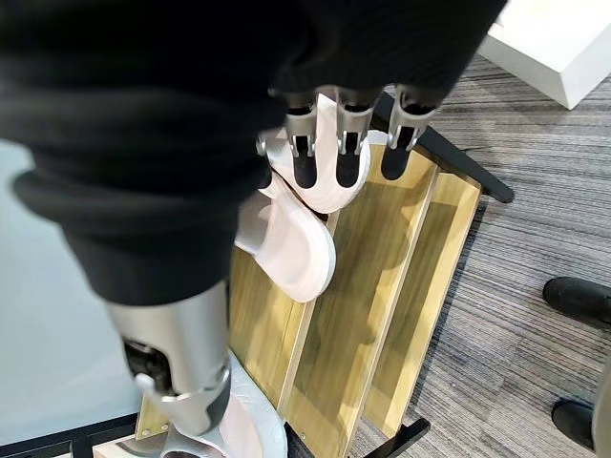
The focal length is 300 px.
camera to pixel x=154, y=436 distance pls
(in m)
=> around 0.456 m
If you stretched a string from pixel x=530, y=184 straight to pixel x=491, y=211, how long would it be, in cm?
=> around 7.4 cm
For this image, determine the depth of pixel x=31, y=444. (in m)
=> around 0.389 m
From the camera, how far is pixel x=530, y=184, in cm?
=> around 54.3 cm
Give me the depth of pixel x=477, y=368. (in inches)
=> around 22.7 in
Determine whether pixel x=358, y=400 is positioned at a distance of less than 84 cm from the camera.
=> yes
